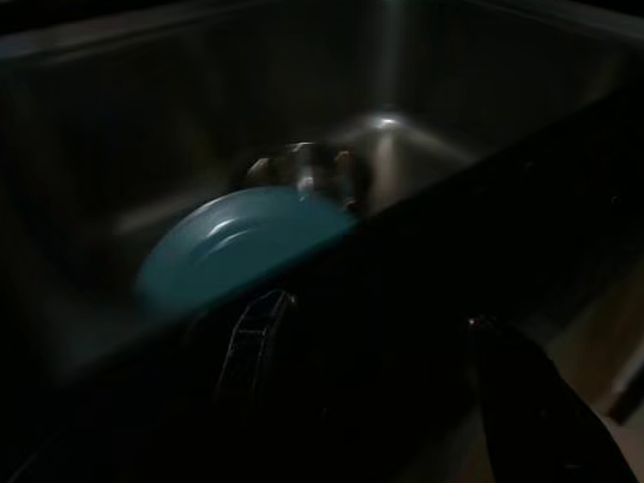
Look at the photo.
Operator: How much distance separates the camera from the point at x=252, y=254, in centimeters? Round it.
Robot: The depth is 44 centimeters.
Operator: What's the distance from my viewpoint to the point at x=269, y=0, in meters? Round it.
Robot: Roughly 0.52 meters from the viewpoint.
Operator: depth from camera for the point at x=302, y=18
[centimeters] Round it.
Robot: Approximately 54 centimeters.
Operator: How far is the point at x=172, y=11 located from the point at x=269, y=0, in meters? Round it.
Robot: Approximately 0.10 meters.
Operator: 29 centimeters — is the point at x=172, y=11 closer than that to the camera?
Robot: nope
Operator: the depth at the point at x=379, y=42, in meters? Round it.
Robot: The depth is 0.59 meters.
